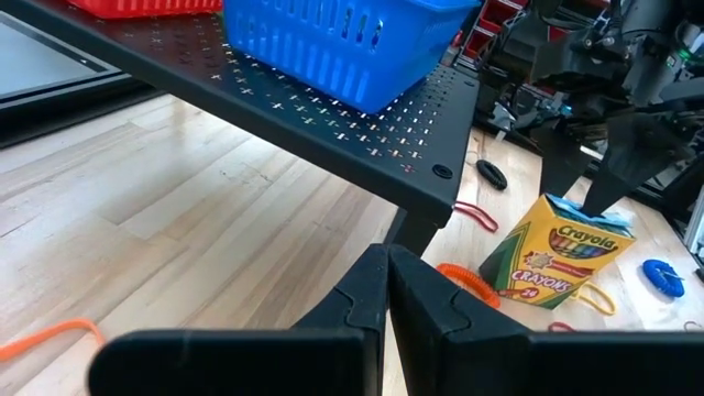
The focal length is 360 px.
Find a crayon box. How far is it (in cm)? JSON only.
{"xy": [561, 245], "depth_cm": 27.7}
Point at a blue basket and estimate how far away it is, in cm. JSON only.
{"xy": [358, 47], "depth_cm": 15.5}
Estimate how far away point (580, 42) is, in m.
0.262
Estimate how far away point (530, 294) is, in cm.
31.2
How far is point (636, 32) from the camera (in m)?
0.284
